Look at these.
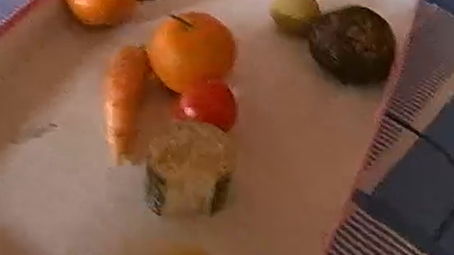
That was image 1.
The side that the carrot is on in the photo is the left.
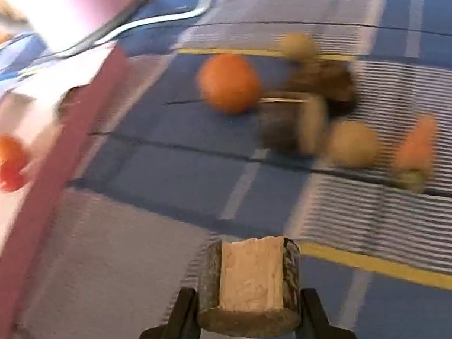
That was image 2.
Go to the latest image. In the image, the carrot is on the right.
